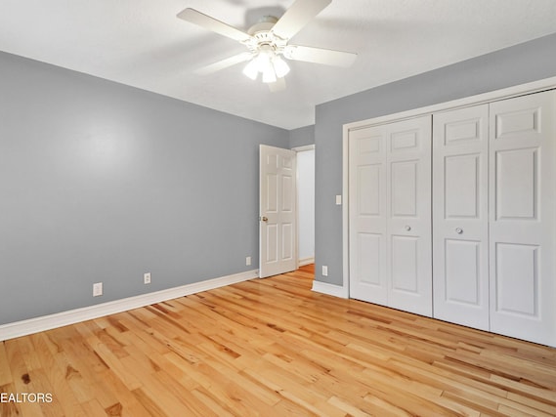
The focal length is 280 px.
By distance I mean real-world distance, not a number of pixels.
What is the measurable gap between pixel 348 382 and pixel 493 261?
174 centimetres

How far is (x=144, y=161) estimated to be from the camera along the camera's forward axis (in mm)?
3313

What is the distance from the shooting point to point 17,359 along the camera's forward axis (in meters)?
2.13

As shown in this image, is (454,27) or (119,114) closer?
(454,27)

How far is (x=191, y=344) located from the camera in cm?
238

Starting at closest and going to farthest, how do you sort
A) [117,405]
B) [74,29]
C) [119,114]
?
[117,405] → [74,29] → [119,114]

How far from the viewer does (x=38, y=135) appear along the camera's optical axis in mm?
2614

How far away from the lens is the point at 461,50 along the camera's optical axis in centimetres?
248

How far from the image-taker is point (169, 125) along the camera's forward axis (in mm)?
3533

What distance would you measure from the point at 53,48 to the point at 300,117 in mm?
2941

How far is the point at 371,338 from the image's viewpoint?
2462mm

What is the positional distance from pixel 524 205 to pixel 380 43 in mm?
1806

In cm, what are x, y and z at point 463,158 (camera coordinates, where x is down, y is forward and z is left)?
(-47, 269, -174)

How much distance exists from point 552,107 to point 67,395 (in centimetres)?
401

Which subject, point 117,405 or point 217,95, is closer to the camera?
point 117,405

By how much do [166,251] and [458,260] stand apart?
10.5ft

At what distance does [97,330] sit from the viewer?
8.66ft

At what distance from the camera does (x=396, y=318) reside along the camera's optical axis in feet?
9.47

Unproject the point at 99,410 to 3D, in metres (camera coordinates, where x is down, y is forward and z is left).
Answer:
(1.14, 1.60, 1.01)

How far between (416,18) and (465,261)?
6.93 ft

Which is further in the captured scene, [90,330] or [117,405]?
[90,330]

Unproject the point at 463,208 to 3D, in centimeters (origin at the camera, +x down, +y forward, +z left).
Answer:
(0, 269, -175)

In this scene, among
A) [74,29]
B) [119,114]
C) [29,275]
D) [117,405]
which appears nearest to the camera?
[117,405]
